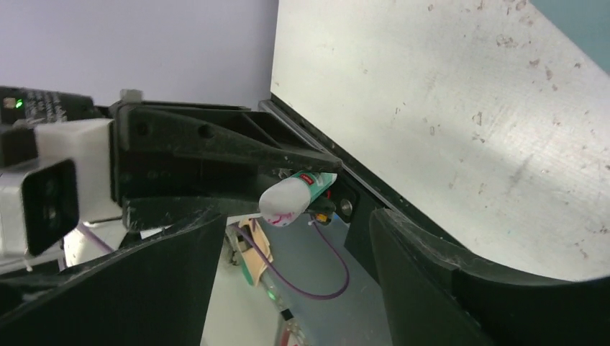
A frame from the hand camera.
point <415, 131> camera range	16 inches
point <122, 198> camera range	7 inches
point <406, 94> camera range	16 inches
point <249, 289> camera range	109 inches
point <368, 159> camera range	20 inches
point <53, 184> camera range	6 inches
